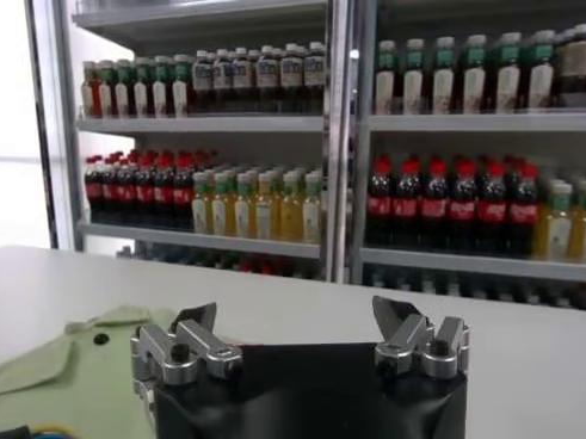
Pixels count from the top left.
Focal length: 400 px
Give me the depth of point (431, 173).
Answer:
It's about 41.3 inches away.
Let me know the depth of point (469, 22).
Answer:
It's roughly 46.7 inches from the lens.
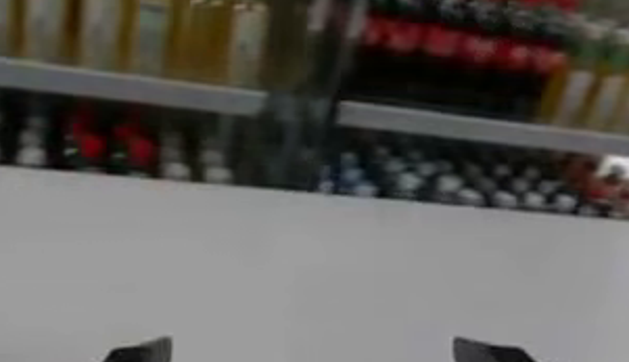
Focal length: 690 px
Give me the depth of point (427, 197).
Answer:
It's about 50.3 inches away.
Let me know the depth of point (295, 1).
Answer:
It's roughly 39.5 inches from the lens.
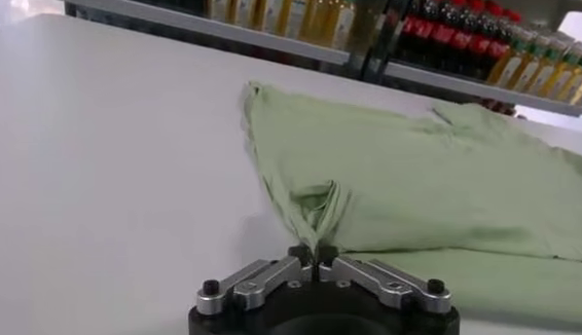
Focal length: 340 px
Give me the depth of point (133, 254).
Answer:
It's about 7.9 inches away.
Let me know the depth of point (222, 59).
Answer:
It's roughly 19.4 inches from the lens.
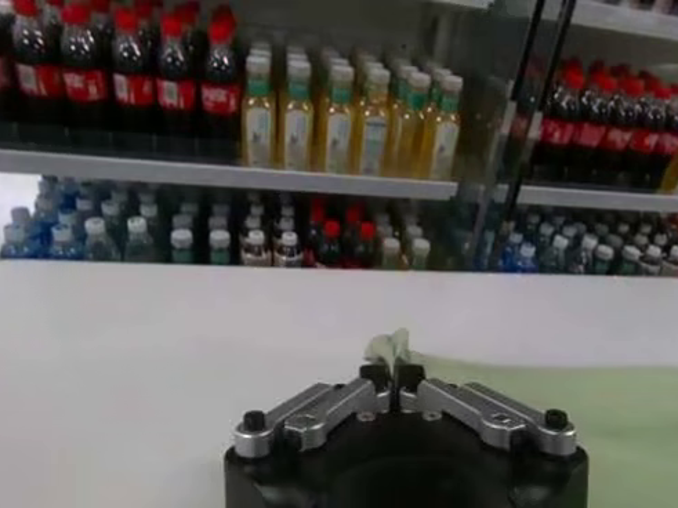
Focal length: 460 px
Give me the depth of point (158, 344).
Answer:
It's about 12.9 inches away.
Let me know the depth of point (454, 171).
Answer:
It's roughly 36.3 inches from the lens.
